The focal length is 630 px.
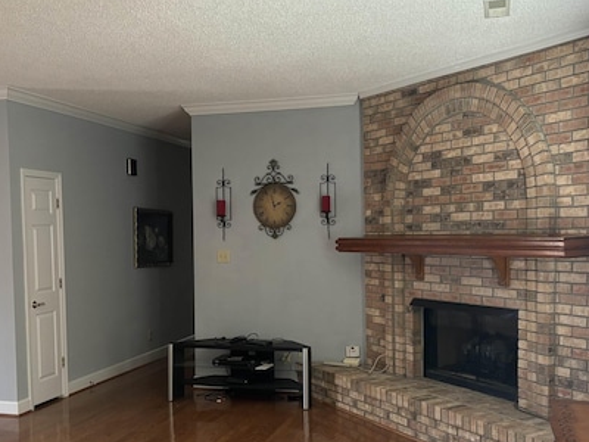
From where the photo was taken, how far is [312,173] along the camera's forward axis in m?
5.57

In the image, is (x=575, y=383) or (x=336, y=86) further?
(x=336, y=86)

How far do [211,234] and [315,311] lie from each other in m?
1.21

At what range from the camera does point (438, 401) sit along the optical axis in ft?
13.8

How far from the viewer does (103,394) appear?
568 cm

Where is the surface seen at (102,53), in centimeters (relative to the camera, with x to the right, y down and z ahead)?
(-121, -105, 406)

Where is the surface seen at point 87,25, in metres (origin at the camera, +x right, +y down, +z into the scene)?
(-1.12, -1.05, 3.51)

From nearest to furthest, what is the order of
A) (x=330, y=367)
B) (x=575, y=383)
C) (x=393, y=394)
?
(x=575, y=383) → (x=393, y=394) → (x=330, y=367)

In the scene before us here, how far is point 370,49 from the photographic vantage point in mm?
4100

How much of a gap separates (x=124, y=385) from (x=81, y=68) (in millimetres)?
3091

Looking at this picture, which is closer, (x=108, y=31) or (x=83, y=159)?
(x=108, y=31)

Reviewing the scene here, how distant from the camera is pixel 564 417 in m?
2.09

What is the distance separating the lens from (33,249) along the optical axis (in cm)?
527

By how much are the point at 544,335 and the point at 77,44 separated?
3307mm

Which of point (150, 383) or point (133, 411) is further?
point (150, 383)

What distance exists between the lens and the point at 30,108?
5273mm

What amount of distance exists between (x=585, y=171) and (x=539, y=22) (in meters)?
0.86

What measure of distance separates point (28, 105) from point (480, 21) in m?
3.63

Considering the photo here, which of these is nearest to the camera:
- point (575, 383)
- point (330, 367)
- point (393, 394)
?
point (575, 383)

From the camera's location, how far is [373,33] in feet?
12.4

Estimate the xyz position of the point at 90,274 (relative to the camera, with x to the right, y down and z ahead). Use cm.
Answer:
(-196, 52, 603)

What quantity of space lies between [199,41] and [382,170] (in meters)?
1.97

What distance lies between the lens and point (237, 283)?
5.76 metres
